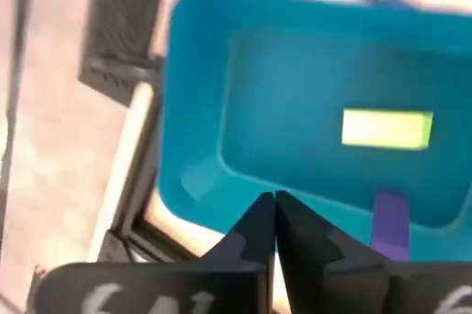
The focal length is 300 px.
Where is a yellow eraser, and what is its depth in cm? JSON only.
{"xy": [386, 130], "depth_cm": 17.7}
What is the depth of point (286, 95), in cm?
19.9
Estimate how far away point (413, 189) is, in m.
0.187
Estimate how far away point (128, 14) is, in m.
0.223
